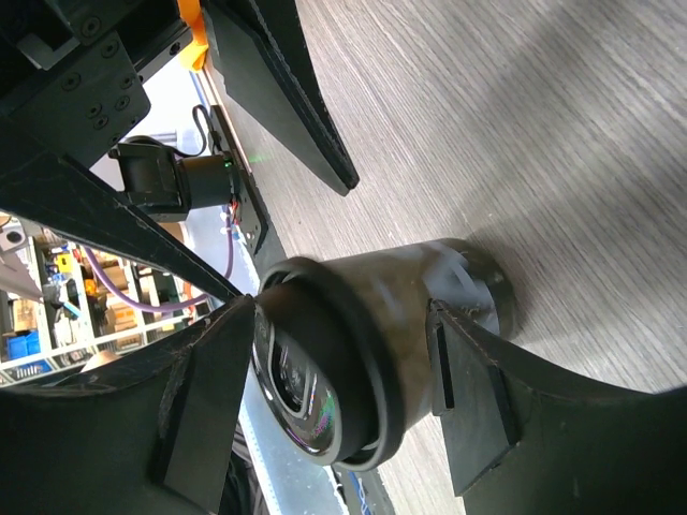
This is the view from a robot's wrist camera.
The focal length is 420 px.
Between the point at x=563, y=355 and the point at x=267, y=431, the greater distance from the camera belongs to the point at x=267, y=431.
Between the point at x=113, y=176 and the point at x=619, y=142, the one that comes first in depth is the point at x=619, y=142.
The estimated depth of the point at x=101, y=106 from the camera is 5 inches.
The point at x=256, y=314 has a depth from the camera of 6 inches.
